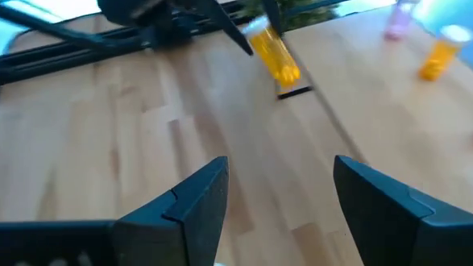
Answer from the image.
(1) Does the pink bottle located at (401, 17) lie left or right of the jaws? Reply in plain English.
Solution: In the photo, the pink bottle located at (401, 17) is found to the right of the gripper.
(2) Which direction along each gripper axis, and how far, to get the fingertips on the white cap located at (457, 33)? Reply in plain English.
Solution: Your fingertips get to the white cap located at (457, 33) if you move the hand 192 mm right, 48 mm up and 187 mm forward.
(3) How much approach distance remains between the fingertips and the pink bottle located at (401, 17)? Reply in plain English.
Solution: Along the gripper's pointing direction, the pink bottle located at (401, 17) lies ahead of the fingertips by 275 mm.
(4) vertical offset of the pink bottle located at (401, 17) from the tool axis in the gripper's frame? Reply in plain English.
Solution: In the end effector's frame, the vertical correction needed to align with the pink bottle located at (401, 17) is 65 mm up.
